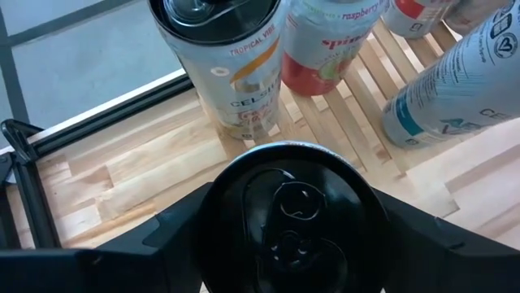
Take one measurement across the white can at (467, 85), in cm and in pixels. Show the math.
True size ≈ 5.0 cm
Edges: (443, 55), (497, 123)
Apparent size = sqrt((497 - 443)^2 + (123 - 55)^2) = 87 px
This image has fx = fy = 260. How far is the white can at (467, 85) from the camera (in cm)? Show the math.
Depth = focal length * true size / apparent size = 260 * 5.0 / 87 = 14.9 cm
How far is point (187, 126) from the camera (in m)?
0.426
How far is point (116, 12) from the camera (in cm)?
143.4
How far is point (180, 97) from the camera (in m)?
0.436
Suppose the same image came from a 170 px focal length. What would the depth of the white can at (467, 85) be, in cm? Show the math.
Depth = focal length * true size / apparent size = 170 * 5.0 / 87 = 9.8 cm
